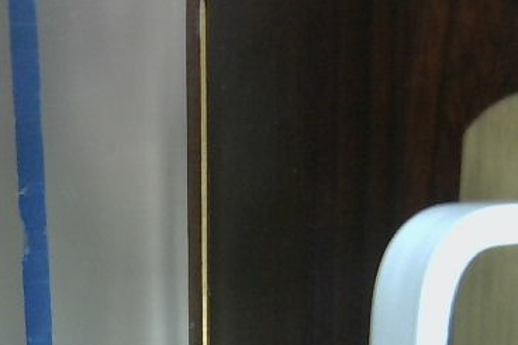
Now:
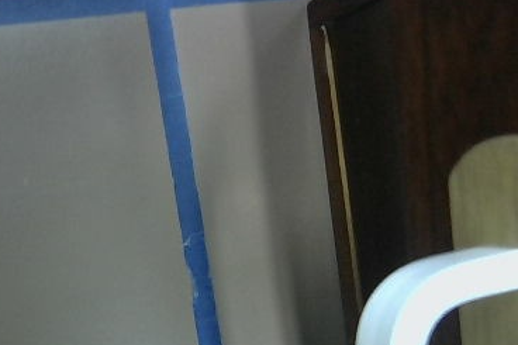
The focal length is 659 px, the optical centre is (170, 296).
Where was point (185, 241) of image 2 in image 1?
[21, 189]
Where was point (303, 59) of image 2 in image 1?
[177, 14]
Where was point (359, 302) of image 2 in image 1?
[204, 277]
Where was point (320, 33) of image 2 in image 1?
out of view
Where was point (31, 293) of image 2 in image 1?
out of view
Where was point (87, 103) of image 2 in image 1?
out of view
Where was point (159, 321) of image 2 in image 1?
out of view
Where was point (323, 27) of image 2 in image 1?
out of view
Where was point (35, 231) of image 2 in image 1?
out of view
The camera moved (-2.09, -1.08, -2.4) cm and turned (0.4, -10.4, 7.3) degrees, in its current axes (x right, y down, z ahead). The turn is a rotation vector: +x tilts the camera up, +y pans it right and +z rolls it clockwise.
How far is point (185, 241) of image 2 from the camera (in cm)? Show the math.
Match in image 1: (21, 189)
Lens distortion: small
With the camera's turn undone = (21, 189) rotated by (-0.4, 10.4, -7.3) degrees = (131, 208)
Shift in x = 131 - 185 = -54 px
Pixels from centre = 131 - 170 = -39 px
Depth = (focal length * move right - pixels from centre * move ahead) / shift = (659 * (-2.09) - (-39) * (-2.4)) / (-54) = (-1377.31 - 93.6) / (-54) = -1470.91 / (-54) = 27.2 cm
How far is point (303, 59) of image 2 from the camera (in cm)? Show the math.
Match in image 1: (177, 14)
Lens distortion: small
With the camera's turn undone = (177, 14) rotated by (-0.4, 10.4, -7.3) degrees = (261, 9)
Shift in y = 9 - 59 = -50 px
Pixels from centre = 9 - 296 = -287 px
Depth = (focal length * move down - pixels from centre * move ahead) / shift = (659 * (-1.08) - (-287) * (-2.4)) / (-50) = (-711.72 - 688.8) / (-50) = -1400.52 / (-50) = 28.0 cm
